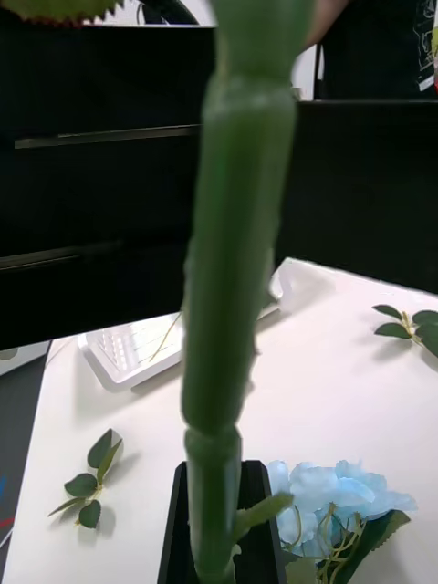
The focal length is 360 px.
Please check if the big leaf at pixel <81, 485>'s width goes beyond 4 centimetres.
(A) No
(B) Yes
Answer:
A
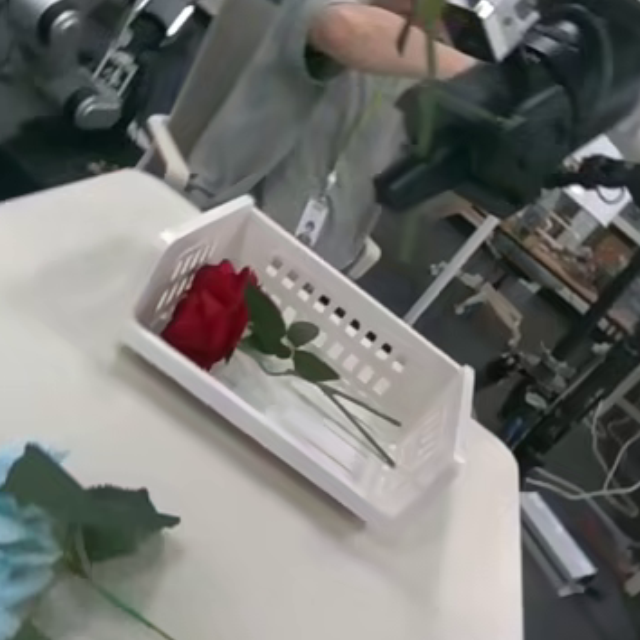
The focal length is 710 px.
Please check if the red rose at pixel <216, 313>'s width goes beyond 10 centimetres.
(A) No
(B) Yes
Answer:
A
